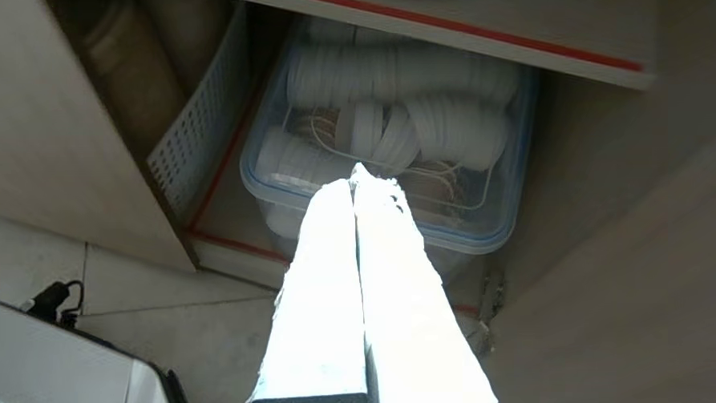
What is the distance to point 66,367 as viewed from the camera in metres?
0.472

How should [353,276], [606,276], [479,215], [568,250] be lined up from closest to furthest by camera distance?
[353,276]
[606,276]
[568,250]
[479,215]

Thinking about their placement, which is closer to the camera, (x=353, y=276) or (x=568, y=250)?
(x=353, y=276)

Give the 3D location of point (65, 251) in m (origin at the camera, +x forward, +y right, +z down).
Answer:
(0.796, -0.481, 0.081)

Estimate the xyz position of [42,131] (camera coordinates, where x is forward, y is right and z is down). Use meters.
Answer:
(0.447, -0.290, -0.064)

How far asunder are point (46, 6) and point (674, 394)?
427mm

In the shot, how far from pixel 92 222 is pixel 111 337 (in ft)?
0.660

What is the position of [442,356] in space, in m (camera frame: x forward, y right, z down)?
(0.078, 0.013, 0.024)

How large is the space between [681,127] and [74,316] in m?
0.785

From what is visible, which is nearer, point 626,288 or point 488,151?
point 626,288

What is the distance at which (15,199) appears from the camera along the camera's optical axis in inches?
25.86

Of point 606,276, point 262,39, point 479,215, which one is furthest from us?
point 262,39

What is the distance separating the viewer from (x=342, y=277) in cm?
9.4

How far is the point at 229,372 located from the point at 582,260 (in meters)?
0.529

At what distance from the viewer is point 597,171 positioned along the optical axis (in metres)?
0.443

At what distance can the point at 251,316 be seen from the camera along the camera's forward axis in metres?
0.779

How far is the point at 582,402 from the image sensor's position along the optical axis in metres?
0.378

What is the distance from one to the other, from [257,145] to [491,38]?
11.01 inches

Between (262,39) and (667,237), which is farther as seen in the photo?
(262,39)

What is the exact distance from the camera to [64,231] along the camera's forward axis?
0.738 meters

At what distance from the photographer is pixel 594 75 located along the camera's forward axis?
0.402 meters

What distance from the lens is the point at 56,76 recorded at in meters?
0.358

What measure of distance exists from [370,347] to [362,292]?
0.044 feet
